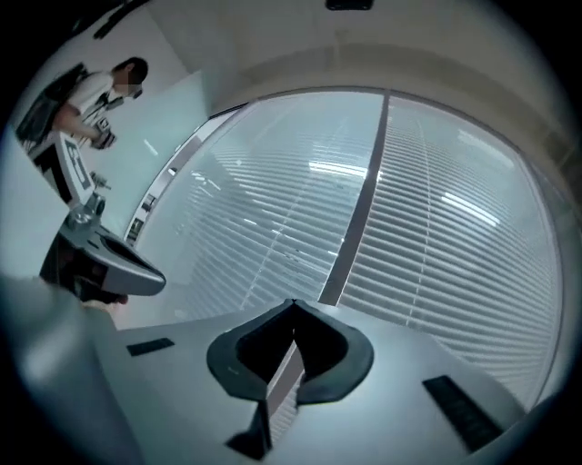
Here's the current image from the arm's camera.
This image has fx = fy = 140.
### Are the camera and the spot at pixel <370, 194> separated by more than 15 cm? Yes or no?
Yes.

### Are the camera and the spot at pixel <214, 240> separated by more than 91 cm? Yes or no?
No.

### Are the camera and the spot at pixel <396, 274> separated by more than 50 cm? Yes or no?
No.

